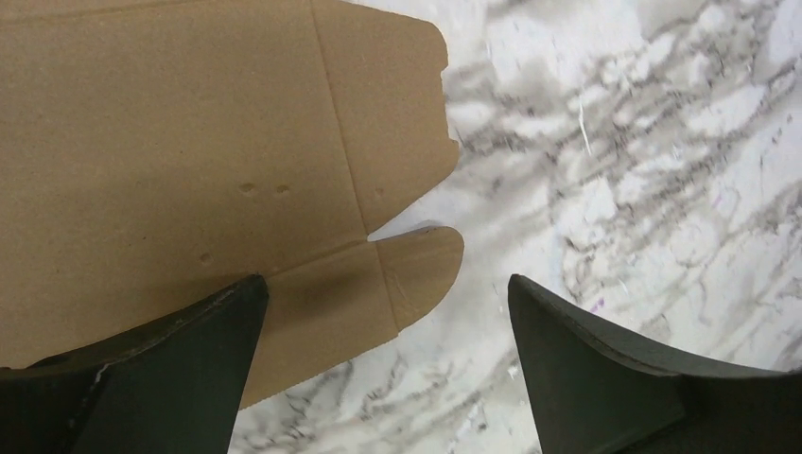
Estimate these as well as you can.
Distance the end effector must still advance to come level with the plain brown cardboard box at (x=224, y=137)? roughly 28 mm
Estimate how far the plain brown cardboard box sits to the left or right of the gripper tips. left: 51 mm
